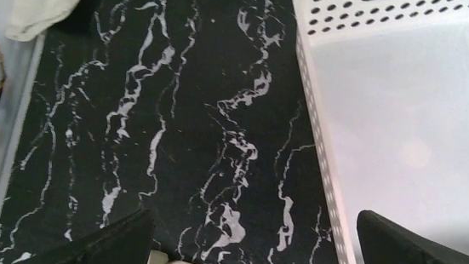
If this photo were rotated 360 degrees, which side would the white slotted storage basket at pixel (419, 83) be on, left or right?
[1] left
[2] right
[2] right
Compared with the spot now at the image centre, does the white slotted storage basket at pixel (419, 83) slip out of the picture earlier or later when the camera turns left?
[1] later
[2] earlier
[2] earlier
